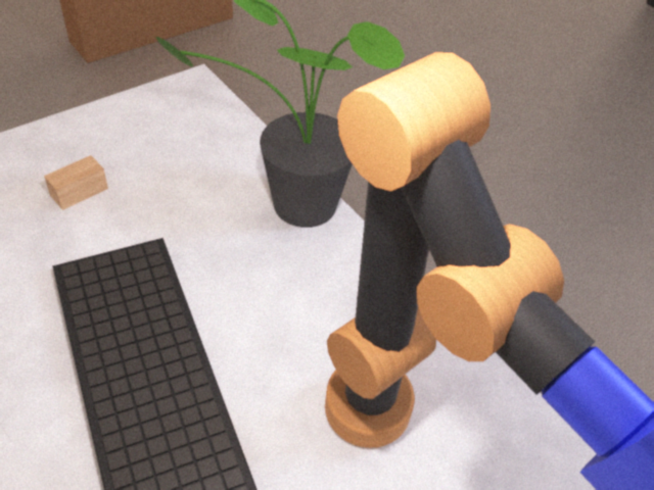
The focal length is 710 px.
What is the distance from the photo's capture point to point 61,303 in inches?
30.77

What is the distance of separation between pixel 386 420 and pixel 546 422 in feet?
0.582

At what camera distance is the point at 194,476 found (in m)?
0.656

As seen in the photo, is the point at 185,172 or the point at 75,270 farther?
the point at 185,172

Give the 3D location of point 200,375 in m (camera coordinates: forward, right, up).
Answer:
(0.728, -0.130, -0.134)

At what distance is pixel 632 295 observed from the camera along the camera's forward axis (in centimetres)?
177.6

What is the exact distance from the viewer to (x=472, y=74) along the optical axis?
1.485 feet

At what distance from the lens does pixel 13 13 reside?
2.450m

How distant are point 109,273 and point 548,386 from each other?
1.749 ft

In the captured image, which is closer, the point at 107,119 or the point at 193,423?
the point at 193,423

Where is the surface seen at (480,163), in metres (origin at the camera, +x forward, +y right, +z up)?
(2.077, 0.451, 0.238)

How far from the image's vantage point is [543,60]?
246.6 centimetres

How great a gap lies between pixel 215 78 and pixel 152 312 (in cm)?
46.6

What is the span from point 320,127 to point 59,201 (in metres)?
0.338

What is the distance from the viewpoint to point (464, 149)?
45.4cm

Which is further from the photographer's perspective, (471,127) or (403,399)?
(403,399)

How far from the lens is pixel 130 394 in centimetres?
70.8
